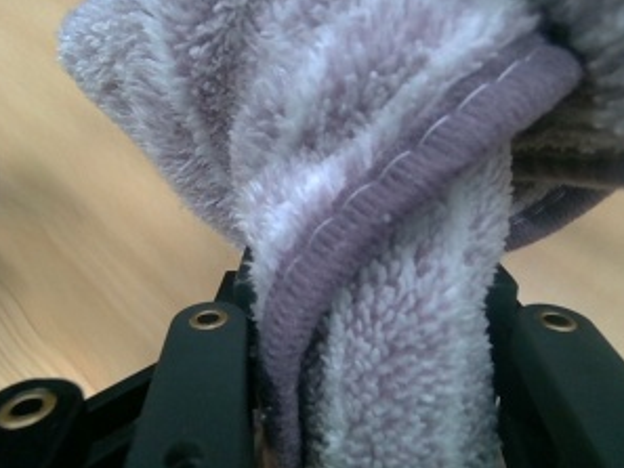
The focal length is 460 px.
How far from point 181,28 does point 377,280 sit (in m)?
0.051

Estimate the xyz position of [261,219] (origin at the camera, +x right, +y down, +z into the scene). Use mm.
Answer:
(-8, -2, 73)

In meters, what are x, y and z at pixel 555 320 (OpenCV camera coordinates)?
(0.039, 0.014, 0.073)

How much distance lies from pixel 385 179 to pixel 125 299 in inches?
5.37

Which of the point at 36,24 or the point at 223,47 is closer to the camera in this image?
the point at 223,47

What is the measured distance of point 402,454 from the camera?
67mm

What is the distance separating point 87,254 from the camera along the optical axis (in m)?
0.181

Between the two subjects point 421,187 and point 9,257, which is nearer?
point 421,187

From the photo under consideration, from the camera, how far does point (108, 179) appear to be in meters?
0.205

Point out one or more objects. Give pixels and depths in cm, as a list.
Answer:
- towel [379, 257]: 6.7 cm

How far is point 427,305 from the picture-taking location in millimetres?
66

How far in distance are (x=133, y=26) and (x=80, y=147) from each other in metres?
0.163

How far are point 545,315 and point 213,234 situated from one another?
5.33 inches

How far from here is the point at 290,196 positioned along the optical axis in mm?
69

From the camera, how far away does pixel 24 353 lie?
6.21 inches

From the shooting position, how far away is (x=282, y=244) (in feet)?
0.225

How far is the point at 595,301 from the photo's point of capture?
0.156m

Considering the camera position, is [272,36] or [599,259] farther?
[599,259]
